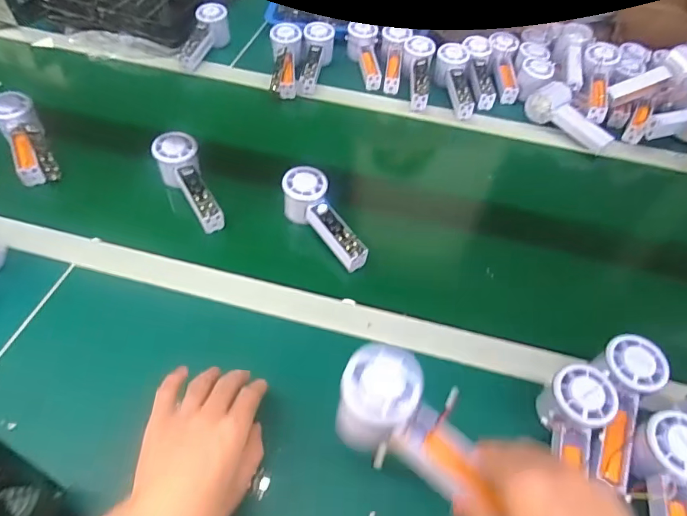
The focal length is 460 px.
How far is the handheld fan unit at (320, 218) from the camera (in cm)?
58.1
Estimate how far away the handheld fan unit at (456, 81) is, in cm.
81.0
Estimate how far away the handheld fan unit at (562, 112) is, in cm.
76.1
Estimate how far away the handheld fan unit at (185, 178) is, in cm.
62.2
